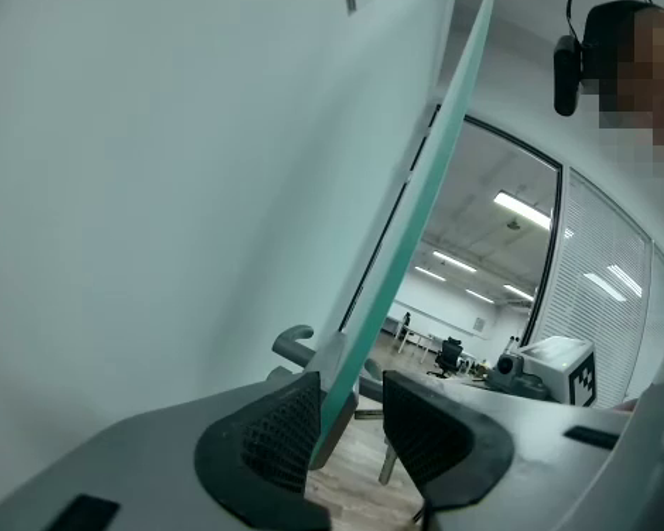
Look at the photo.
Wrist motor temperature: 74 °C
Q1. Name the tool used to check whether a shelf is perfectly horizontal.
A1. A spirit level

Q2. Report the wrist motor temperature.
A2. 74 °C

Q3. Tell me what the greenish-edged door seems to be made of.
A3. Glass

Q4. How far are the spot at pixel (417, 360) and the spot at pixel (331, 157) from each other in centimeters? Just the number.
A4. 407.8

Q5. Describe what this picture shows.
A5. A gripper with two black textured fingers is at the edge of an open glass door with a lever handle, with a bright office containing desks and a chair visible beyond it.

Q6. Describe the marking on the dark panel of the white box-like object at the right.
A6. It has a blocky black-and-white pattern, like a square tracking marker.

